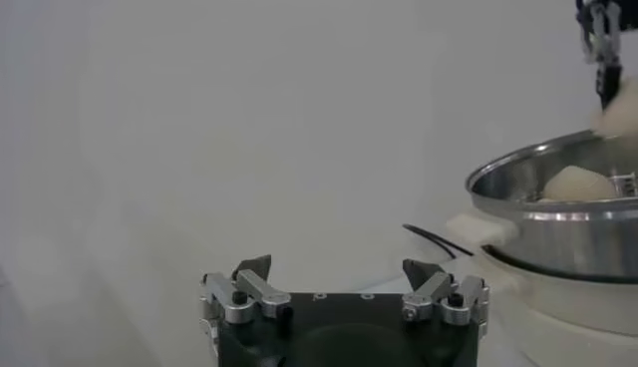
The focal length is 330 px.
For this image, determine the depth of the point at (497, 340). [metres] 0.434 metres
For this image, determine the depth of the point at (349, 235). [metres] 0.660 metres
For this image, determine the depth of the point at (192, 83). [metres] 0.587 metres
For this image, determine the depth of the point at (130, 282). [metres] 0.631 metres
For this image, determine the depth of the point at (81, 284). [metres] 0.623 metres
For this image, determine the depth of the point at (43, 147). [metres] 0.579 metres
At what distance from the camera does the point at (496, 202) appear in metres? 0.340 metres
